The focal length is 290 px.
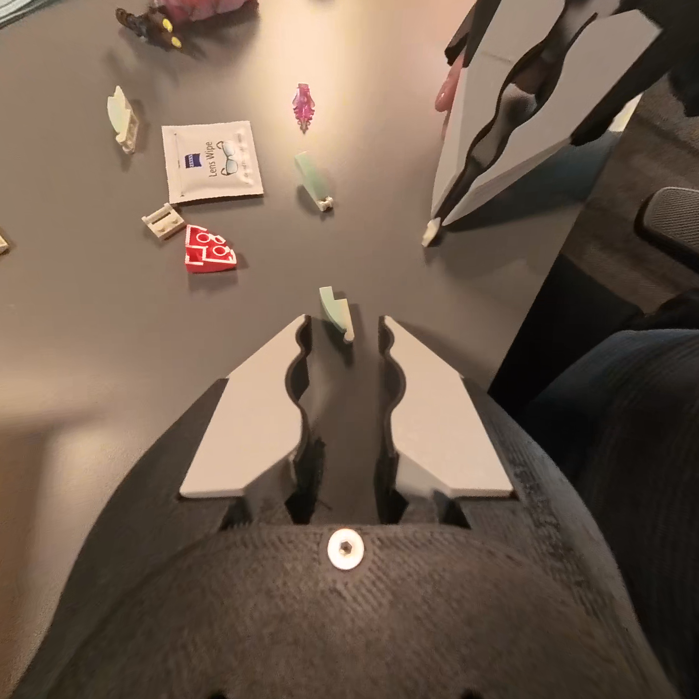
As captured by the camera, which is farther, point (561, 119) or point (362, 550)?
point (561, 119)

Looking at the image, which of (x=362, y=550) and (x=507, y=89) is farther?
(x=507, y=89)

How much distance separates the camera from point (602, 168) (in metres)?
0.203

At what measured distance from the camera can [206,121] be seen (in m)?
0.177

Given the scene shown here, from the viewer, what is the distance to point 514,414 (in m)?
0.249

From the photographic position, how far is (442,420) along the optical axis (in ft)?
0.261

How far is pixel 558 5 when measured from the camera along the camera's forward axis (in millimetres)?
121

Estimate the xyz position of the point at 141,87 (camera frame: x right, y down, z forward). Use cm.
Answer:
(-12.5, -15.8, 17.7)

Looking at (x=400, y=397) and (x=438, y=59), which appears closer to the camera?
(x=400, y=397)

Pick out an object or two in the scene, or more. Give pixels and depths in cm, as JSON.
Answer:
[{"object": "cream hinge plate", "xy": [162, 223], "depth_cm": 15.5}, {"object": "grey worktop", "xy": [378, 245], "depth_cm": 17.0}, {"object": "red quarter-round brick", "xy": [210, 249], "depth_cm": 15.5}, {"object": "white sachet", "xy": [212, 162], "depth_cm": 16.8}]

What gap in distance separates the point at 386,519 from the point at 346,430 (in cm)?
4.4

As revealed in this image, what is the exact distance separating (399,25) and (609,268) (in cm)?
116.8

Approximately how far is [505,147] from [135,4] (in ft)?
0.837

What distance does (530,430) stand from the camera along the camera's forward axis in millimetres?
226

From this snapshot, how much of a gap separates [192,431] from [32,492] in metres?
0.111

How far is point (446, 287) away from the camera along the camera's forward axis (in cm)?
16.9

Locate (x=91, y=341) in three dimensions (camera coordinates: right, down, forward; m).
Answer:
(-0.123, -0.004, 0.140)

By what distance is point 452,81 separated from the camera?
0.173m
